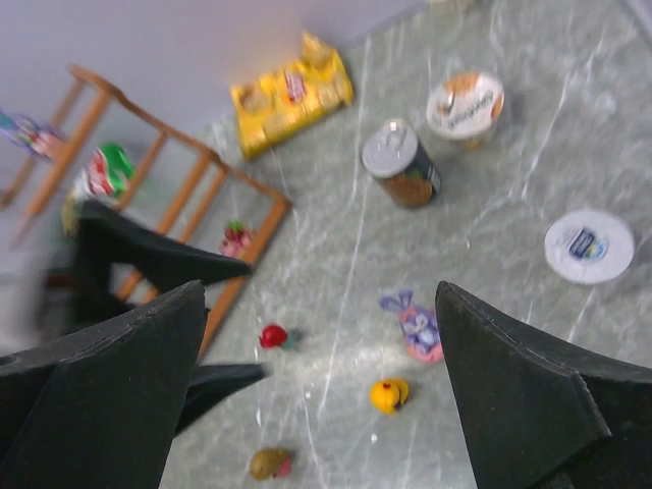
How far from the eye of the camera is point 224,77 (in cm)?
76.2

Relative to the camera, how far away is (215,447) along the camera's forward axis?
0.589m

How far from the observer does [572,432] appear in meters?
0.064

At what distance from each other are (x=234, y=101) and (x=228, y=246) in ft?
1.013

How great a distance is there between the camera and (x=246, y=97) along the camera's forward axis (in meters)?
0.767

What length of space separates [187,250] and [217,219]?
18.38 inches

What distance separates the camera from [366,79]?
0.673 m

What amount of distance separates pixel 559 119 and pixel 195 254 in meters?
0.464

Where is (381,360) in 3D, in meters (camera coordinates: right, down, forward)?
(0.061, 0.150, 0.509)

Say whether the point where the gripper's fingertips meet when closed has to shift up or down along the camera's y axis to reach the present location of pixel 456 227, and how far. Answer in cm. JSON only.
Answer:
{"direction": "up", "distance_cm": 3.8}

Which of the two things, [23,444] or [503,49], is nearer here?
[23,444]

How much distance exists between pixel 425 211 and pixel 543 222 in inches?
5.74

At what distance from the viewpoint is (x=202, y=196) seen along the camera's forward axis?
78.4 centimetres

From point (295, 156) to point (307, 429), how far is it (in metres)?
0.432

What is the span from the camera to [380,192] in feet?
1.933

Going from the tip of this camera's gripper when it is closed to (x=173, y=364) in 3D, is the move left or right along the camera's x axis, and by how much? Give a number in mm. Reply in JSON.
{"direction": "left", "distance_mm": 43}

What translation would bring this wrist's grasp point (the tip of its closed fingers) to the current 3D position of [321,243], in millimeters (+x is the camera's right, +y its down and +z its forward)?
(-14, -16, 462)

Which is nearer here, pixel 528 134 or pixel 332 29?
pixel 528 134

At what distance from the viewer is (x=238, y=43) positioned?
69.8 centimetres

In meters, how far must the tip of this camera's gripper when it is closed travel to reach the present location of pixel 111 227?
0.173

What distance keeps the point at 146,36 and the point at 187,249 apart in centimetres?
55.0

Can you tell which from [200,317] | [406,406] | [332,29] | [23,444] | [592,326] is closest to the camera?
[23,444]

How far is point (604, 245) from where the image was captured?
37.5 centimetres

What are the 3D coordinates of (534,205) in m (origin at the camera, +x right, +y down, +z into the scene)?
(0.241, -0.045, 0.478)

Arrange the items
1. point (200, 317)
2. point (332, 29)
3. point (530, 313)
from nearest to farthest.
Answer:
point (200, 317), point (530, 313), point (332, 29)

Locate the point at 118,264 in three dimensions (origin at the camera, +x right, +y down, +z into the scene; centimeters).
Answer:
(-14.6, 1.5, 27.0)

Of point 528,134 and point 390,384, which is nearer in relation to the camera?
point 390,384
